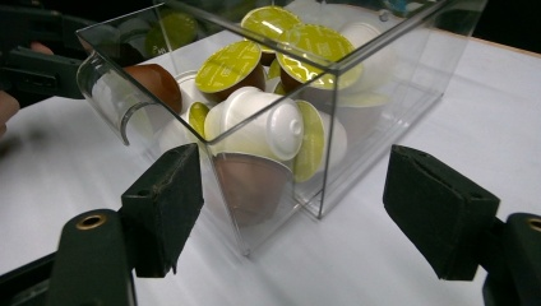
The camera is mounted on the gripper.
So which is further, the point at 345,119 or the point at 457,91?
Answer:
The point at 457,91 is the farther one.
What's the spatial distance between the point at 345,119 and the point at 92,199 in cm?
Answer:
They're about 19.4cm apart.
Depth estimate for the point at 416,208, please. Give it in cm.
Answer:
Roughly 8.0cm from the viewpoint.
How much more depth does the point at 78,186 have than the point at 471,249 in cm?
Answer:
Estimated 15.3cm.
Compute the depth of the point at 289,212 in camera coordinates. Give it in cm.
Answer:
17.9cm from the camera.
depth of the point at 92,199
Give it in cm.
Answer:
20.9cm from the camera.
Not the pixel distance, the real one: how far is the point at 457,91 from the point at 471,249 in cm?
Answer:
~26.3cm
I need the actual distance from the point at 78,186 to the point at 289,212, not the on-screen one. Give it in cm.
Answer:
About 17.0cm.
